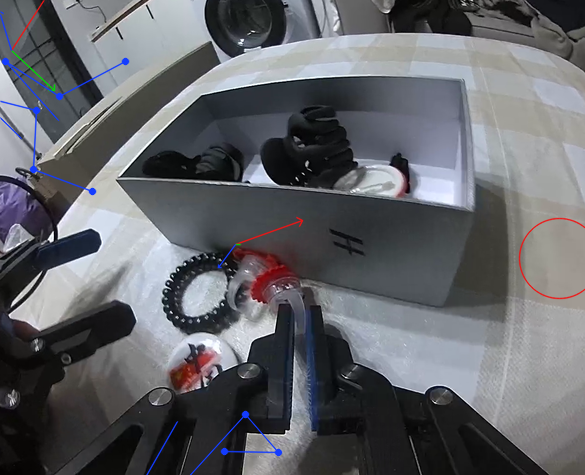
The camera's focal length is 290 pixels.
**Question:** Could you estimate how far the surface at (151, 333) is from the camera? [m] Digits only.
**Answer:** 0.153

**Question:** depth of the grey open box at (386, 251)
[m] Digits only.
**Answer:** 0.099

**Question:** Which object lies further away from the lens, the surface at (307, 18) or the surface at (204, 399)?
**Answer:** surface at (307, 18)

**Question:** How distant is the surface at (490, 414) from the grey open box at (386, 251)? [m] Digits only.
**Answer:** 0.084

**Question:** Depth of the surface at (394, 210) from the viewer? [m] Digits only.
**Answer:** 0.082

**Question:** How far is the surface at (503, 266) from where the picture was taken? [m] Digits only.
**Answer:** 0.116

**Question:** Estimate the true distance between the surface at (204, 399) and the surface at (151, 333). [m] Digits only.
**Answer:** 0.106

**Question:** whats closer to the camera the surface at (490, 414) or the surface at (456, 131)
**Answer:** surface at (490, 414)

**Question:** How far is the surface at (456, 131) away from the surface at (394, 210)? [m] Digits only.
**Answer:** 0.100

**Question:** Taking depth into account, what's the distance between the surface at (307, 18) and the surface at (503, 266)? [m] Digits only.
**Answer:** 1.355

